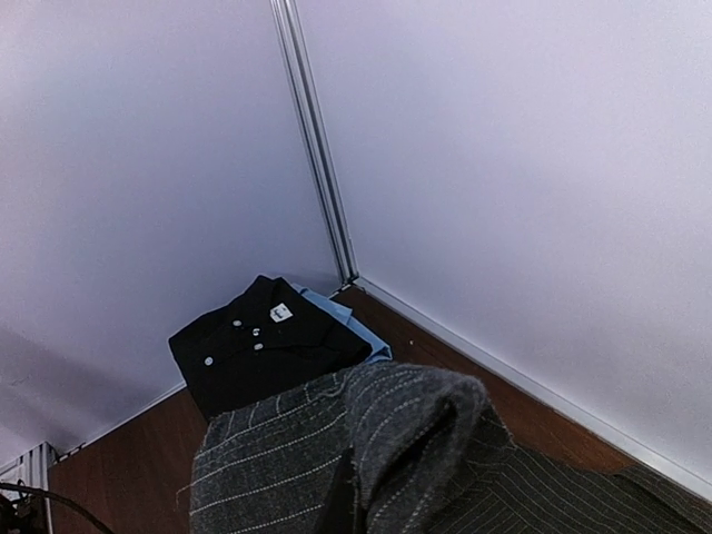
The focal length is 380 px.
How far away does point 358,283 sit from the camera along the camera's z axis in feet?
2.494

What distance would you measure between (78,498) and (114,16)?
71.5cm

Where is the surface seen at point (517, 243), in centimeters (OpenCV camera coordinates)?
(18.0, -2.5, 41.0)

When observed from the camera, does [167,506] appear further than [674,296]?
Yes

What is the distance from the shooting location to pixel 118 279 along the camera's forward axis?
0.500m

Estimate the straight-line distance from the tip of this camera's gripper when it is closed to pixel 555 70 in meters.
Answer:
0.335

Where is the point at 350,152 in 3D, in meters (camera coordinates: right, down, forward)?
(-0.017, -0.181, 0.594)

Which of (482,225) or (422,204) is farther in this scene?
(422,204)

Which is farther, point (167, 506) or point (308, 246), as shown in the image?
point (308, 246)

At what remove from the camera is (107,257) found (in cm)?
47.9

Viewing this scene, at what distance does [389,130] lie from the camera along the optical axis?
0.493 meters

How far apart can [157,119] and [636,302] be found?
64.1 centimetres

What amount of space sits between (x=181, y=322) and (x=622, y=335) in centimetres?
64.7

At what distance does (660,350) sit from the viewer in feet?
0.983

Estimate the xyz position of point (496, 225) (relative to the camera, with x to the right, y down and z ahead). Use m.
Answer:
(0.159, -0.047, 0.424)

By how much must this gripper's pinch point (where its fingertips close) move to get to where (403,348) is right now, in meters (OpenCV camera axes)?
(0.064, 0.076, 0.487)

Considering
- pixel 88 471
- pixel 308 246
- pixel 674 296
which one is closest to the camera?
pixel 674 296

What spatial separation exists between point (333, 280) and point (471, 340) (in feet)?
1.091

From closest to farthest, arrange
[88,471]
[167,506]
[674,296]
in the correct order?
[674,296] → [167,506] → [88,471]

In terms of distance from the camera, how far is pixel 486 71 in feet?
1.080

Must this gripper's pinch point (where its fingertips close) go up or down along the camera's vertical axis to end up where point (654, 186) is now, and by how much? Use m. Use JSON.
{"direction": "up", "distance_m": 0.121}

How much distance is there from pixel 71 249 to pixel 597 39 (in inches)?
26.34

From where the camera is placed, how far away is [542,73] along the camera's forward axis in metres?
0.284

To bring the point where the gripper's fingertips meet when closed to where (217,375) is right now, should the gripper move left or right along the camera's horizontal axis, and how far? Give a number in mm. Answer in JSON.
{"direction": "left", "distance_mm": 185}

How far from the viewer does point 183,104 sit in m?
0.480

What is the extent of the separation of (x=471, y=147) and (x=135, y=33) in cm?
47.7

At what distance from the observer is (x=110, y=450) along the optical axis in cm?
47.7
